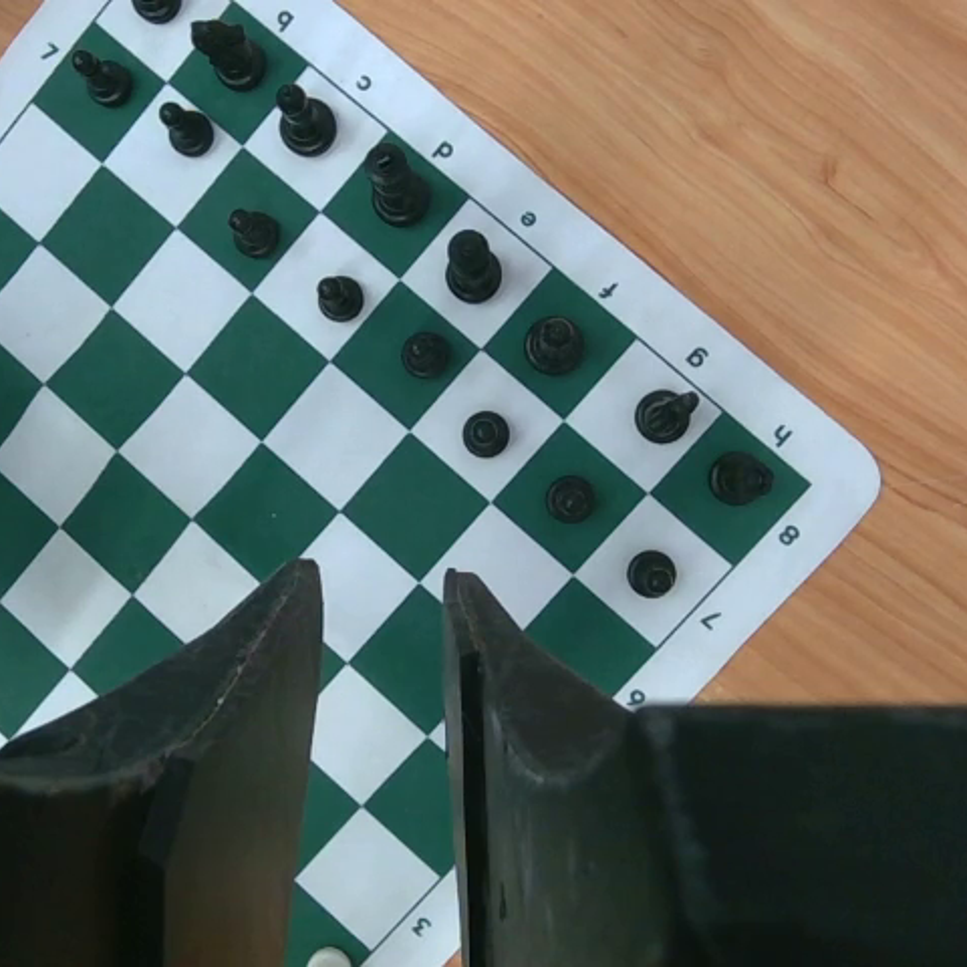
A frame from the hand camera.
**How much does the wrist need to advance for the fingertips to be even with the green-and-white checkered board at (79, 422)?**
13.4cm along the approach axis.

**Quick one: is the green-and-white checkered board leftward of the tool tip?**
Yes

